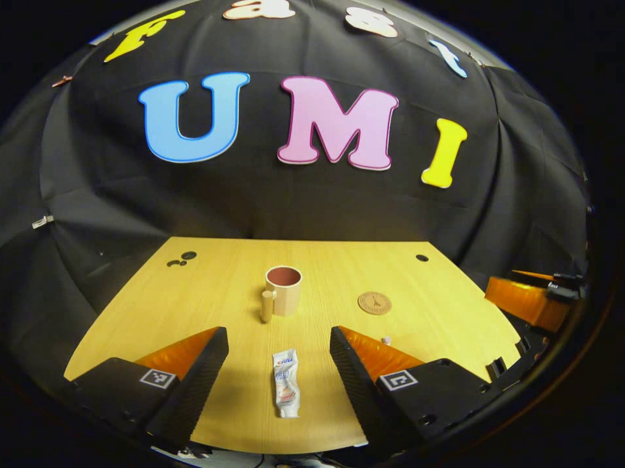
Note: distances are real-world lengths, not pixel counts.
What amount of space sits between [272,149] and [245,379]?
1.970 ft

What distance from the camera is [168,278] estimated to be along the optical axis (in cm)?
45.3

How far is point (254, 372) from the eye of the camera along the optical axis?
0.881ft

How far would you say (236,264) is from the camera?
0.567 meters

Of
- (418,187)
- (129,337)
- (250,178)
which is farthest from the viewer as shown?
(418,187)

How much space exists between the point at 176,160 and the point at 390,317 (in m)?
0.734

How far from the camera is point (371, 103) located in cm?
46.9

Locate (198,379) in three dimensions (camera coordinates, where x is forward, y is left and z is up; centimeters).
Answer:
(6.7, 5.3, -8.3)

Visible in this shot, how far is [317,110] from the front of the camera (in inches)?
18.50

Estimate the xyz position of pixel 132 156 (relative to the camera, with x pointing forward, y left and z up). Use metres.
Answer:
(0.420, 0.539, 0.283)

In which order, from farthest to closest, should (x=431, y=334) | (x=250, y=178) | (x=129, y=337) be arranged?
1. (x=250, y=178)
2. (x=431, y=334)
3. (x=129, y=337)

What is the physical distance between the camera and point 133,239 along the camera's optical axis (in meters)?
0.548

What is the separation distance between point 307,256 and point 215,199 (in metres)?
0.357

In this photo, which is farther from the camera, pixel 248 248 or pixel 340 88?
pixel 248 248

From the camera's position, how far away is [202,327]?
336 millimetres

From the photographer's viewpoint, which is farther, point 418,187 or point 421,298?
point 418,187

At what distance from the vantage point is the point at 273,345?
332 millimetres

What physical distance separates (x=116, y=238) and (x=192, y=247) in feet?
1.025

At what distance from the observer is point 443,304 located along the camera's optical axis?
1.541 feet

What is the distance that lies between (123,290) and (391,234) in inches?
36.16

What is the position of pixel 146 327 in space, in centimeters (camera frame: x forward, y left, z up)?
(28.7, 33.4, -22.4)

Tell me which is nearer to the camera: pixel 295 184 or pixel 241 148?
pixel 241 148

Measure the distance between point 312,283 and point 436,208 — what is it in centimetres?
59.3
